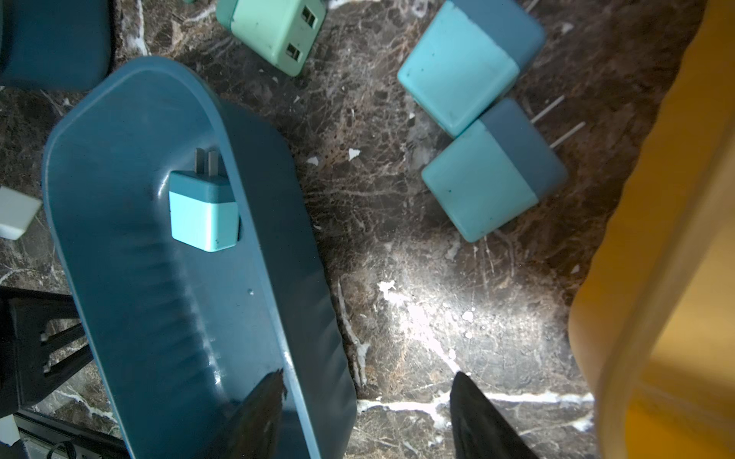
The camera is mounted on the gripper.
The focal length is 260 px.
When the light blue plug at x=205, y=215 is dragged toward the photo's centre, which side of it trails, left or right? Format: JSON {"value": "left"}
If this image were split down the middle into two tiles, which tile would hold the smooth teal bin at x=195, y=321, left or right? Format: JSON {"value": "left"}
